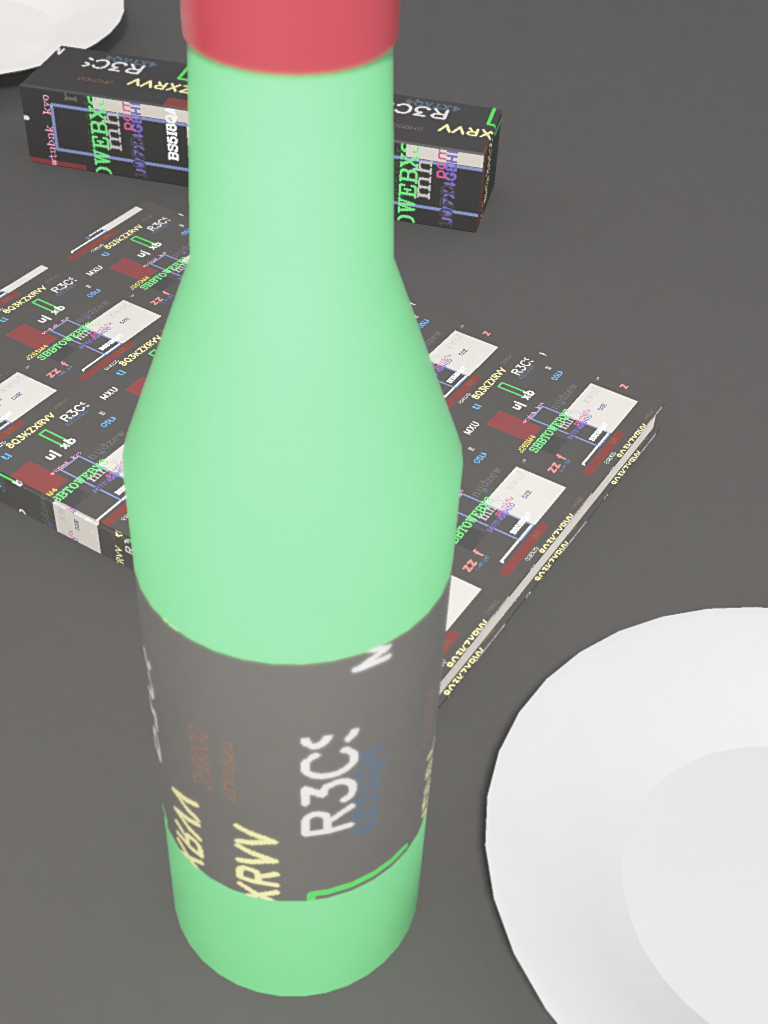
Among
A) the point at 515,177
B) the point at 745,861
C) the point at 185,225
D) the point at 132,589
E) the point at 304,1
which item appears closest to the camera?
the point at 304,1

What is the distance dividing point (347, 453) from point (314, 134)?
1.99 inches

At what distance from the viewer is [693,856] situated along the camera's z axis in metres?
0.34

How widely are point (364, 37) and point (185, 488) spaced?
3.00 inches

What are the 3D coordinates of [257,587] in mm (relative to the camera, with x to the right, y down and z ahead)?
(-21, 12, 219)

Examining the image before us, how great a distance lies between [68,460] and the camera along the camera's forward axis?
0.42 metres

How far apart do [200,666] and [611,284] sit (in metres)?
0.35

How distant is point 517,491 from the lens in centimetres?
42.2

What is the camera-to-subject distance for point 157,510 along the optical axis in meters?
0.22

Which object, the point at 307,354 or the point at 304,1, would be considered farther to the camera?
the point at 307,354

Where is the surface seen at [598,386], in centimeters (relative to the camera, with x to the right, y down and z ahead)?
(7.4, -4.4, 46.5)

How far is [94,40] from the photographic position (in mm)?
652

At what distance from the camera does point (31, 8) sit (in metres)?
0.71

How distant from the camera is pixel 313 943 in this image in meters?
0.29

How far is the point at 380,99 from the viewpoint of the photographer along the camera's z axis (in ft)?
0.61

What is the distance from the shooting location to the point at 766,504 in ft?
1.45

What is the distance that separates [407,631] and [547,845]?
11.0 cm

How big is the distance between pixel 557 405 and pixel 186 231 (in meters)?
0.17

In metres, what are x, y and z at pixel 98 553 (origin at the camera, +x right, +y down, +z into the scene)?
(-0.088, 0.013, 0.413)

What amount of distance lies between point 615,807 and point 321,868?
3.91 inches

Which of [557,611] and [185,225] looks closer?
[557,611]

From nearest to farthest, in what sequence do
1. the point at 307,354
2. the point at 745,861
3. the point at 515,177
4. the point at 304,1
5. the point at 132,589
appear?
the point at 304,1 < the point at 307,354 < the point at 745,861 < the point at 132,589 < the point at 515,177
